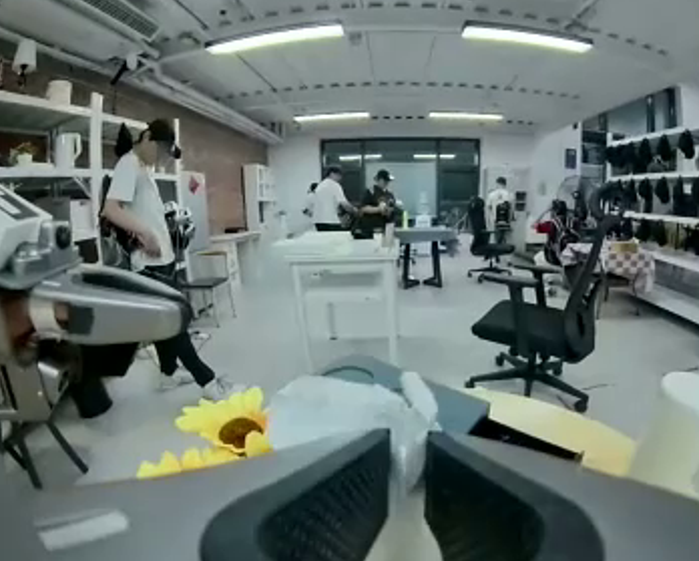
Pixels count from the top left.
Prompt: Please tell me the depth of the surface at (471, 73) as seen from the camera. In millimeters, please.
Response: That's 3285 millimeters.

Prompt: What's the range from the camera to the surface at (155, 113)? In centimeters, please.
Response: Depth: 315.5 centimeters.

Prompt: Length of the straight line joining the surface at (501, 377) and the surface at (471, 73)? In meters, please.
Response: Approximately 3.794 meters.

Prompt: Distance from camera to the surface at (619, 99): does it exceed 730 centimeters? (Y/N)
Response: N

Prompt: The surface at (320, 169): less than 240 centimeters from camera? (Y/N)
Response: N

